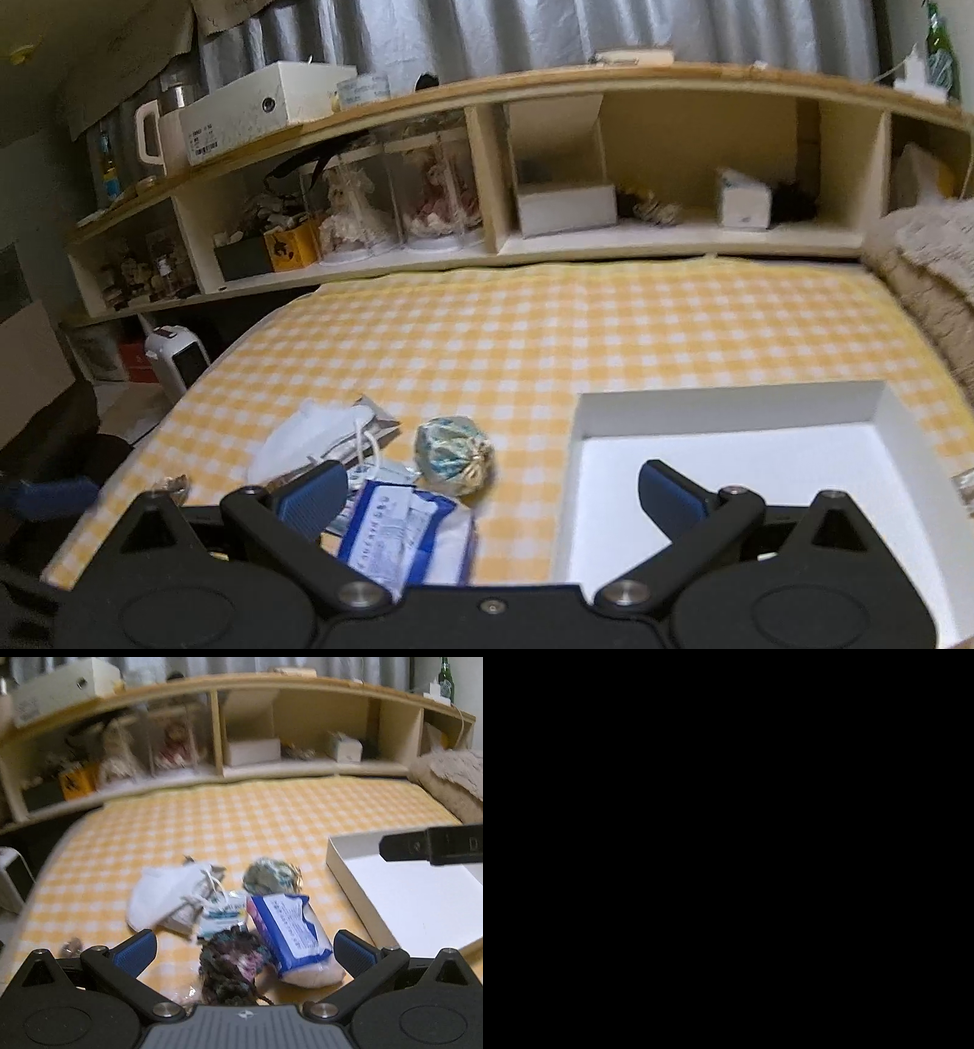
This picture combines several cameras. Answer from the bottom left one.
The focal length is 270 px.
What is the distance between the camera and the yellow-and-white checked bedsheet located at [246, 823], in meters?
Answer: 0.571 m
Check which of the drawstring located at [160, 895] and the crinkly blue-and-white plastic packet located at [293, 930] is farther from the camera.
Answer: the drawstring
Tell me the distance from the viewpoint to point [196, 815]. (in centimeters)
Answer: 60.2 cm
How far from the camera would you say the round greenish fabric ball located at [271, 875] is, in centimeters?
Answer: 37.2 cm
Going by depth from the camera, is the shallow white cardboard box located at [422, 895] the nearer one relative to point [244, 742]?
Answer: yes
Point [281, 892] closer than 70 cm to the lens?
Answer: yes
